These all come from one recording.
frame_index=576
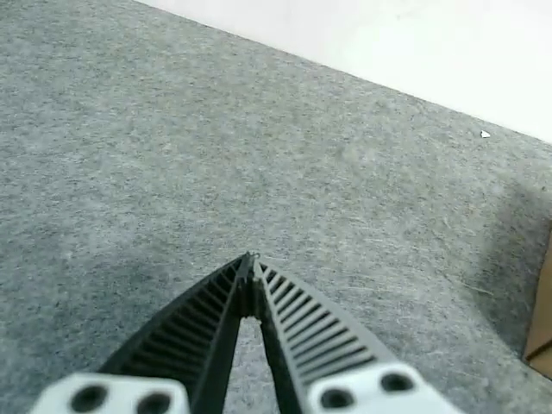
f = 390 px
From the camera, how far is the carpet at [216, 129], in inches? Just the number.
12.8
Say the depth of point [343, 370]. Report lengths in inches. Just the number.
3.2
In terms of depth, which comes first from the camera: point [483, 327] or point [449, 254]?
point [483, 327]
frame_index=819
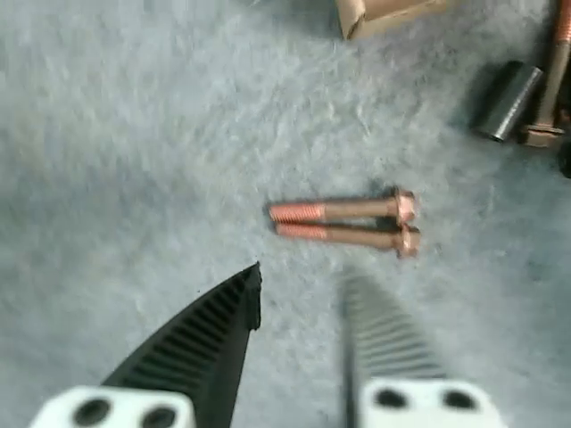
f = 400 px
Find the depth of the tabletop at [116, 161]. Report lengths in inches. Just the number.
9.0
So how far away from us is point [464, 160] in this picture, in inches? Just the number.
8.0
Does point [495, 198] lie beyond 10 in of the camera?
No.
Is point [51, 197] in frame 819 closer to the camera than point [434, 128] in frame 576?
Yes.
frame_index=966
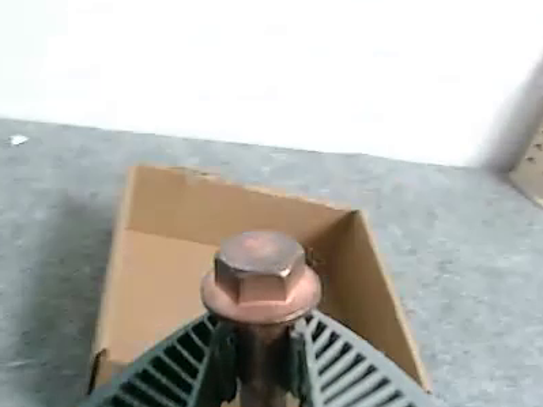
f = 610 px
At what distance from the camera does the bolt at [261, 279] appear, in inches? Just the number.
4.4
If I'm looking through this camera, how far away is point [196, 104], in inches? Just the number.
20.4
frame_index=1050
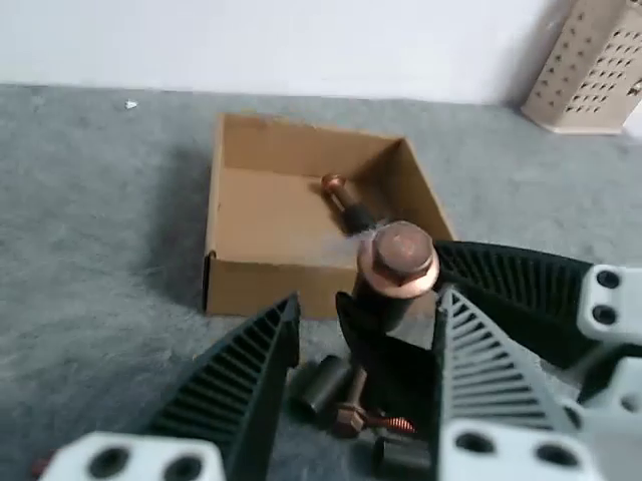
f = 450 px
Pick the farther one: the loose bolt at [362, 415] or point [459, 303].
loose bolt at [362, 415]
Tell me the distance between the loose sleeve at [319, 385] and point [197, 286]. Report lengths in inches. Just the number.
3.7
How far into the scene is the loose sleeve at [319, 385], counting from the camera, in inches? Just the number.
9.0
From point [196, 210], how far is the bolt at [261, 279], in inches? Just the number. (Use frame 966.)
10.8
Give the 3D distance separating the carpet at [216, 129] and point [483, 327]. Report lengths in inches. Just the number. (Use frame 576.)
9.4
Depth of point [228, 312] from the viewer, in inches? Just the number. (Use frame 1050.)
10.3
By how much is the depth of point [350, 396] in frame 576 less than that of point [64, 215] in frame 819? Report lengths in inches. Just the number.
6.7
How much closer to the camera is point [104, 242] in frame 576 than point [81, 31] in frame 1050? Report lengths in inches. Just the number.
6.3
